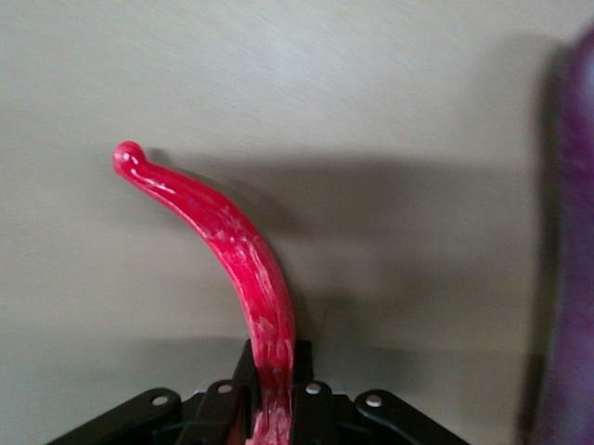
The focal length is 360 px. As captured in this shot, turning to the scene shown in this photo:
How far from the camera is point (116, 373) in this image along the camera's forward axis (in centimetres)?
16.4

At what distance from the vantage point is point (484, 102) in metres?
0.130

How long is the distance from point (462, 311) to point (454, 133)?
74mm

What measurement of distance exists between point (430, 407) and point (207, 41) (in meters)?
0.181

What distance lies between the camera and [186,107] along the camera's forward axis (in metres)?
0.132

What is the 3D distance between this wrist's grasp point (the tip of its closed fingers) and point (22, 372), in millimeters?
118

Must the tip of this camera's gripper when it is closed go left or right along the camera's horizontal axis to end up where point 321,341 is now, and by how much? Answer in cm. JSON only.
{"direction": "right", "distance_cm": 2.0}

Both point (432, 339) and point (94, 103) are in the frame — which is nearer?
point (94, 103)

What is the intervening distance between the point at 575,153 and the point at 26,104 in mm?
193

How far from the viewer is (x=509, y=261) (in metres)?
0.147

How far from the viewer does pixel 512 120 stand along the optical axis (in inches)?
5.18

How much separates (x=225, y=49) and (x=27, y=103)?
7.7 cm

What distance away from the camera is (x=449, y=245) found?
14.5 centimetres

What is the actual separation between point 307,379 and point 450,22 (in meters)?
0.135

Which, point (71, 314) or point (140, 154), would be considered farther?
point (71, 314)

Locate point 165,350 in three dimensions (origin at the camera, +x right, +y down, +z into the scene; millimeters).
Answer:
(-60, 56, 161)

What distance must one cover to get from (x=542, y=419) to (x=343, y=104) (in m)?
0.156

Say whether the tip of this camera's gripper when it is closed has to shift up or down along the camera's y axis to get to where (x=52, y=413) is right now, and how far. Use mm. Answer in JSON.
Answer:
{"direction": "down", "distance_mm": 28}

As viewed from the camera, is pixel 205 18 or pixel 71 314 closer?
pixel 205 18

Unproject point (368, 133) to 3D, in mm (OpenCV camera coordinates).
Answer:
(25, -34, 134)

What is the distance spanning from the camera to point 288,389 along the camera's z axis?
0.136 meters

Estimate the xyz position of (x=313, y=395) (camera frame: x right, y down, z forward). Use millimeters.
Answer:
(4, 54, 114)

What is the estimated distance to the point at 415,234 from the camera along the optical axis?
144mm

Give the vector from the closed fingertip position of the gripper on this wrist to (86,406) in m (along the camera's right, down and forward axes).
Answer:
(-0.091, 0.024, 0.005)

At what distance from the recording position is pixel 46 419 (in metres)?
0.172
